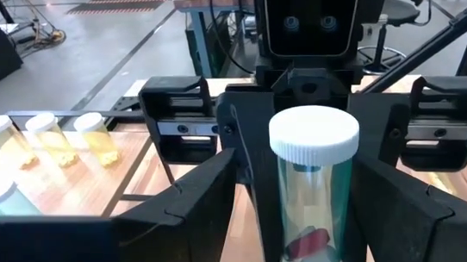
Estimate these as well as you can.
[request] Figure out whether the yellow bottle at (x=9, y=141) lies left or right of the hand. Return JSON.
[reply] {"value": "left"}
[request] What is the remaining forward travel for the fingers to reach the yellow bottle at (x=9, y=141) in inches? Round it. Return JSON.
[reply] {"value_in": 7}
